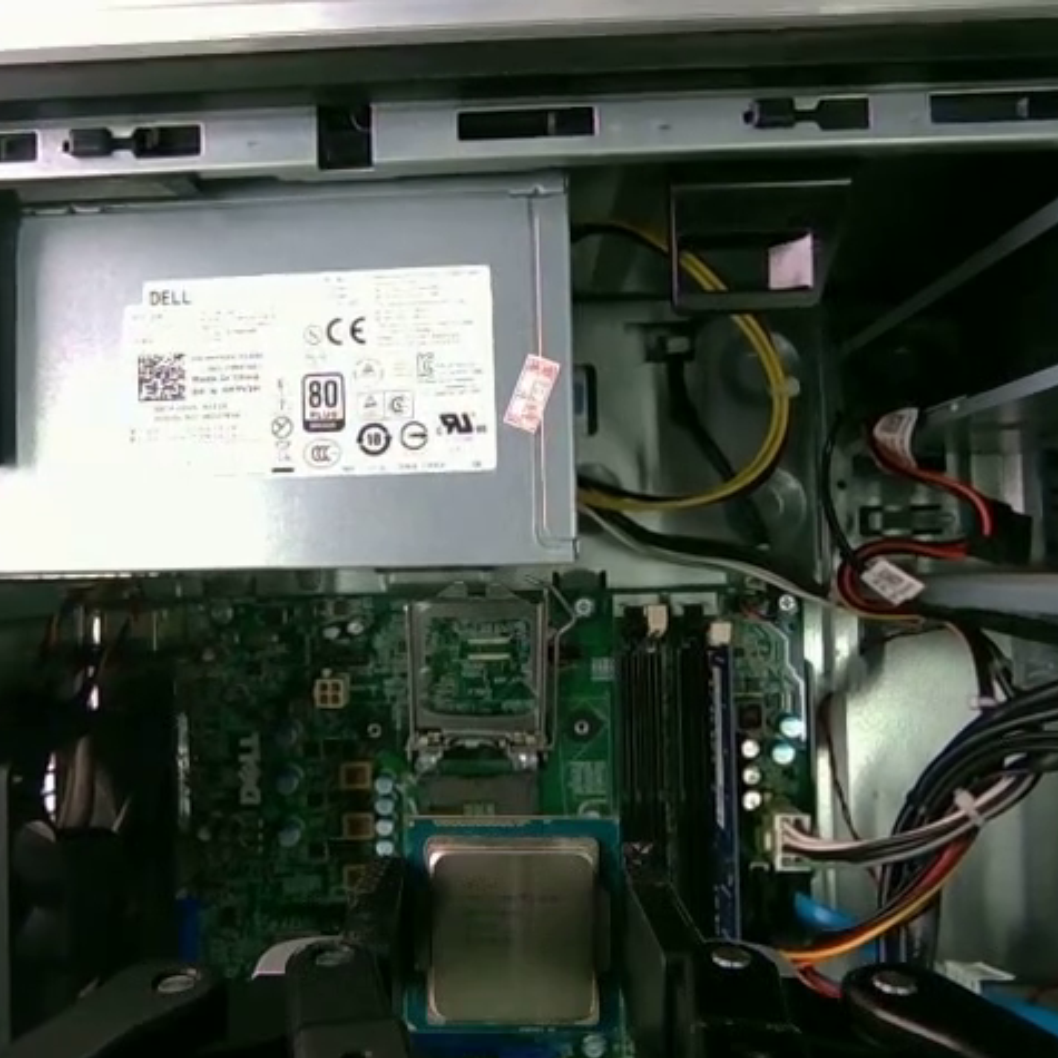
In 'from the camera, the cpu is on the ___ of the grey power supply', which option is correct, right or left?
Right
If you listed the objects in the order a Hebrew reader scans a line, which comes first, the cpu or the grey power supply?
The cpu
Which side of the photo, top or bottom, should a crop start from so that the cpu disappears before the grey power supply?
Bottom
